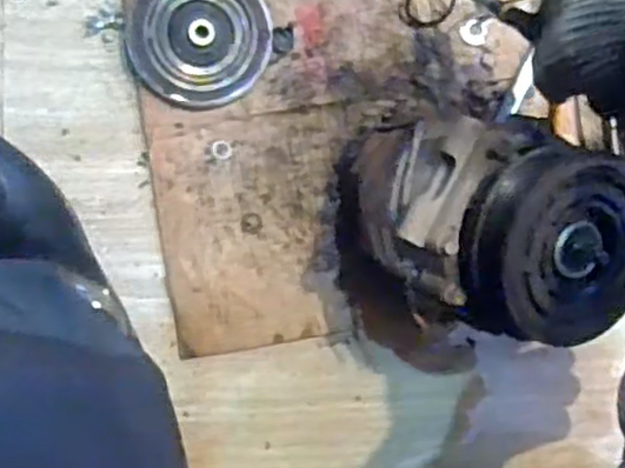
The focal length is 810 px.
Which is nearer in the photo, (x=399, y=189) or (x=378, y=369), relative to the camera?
(x=399, y=189)

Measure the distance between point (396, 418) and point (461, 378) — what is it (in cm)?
6.1

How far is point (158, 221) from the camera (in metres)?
0.608

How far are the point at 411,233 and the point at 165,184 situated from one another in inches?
8.37

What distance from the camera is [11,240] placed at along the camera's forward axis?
1.789ft

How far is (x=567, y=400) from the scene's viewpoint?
667 millimetres

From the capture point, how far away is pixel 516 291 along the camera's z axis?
17.54 inches

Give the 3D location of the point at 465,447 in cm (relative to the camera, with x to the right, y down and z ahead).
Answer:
(12.1, 16.9, 65.0)

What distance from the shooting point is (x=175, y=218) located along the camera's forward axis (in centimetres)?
60.6

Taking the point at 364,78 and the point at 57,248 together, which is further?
the point at 364,78

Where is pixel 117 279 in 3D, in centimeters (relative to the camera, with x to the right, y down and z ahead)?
(-14.5, 3.4, 60.4)

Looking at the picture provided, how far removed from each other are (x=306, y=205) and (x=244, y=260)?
64 millimetres

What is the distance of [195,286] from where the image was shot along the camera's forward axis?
0.613 meters

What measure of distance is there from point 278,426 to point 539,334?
0.248m

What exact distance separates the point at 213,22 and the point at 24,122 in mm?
159

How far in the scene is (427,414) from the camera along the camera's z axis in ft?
2.114

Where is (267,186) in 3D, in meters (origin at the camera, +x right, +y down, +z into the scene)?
(-0.034, -0.036, 0.617)

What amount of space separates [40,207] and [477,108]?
0.337 m

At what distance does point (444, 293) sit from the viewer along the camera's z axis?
481 millimetres

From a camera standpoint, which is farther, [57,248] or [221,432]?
[221,432]

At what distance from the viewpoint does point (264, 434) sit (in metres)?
0.629
